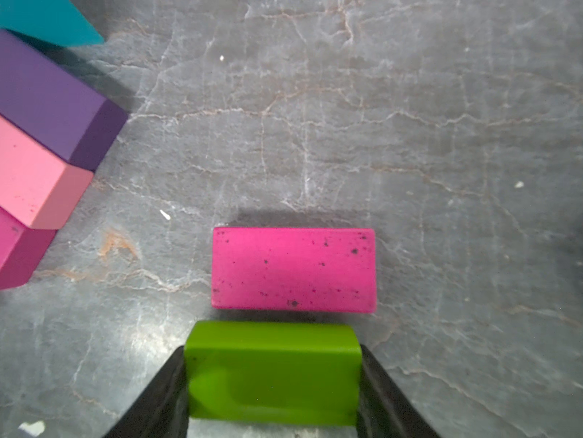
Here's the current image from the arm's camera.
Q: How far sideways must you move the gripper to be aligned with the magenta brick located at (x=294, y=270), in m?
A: Maybe 0.008 m right.
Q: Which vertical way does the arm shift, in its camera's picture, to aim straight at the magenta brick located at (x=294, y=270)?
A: Up in the wrist-cam view.
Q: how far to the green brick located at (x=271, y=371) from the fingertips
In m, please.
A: 0.011 m away.
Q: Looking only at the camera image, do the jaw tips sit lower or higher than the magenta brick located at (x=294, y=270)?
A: The jaw tips are lower in the camera image.
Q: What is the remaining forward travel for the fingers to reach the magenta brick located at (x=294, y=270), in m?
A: It's 0.010 m.
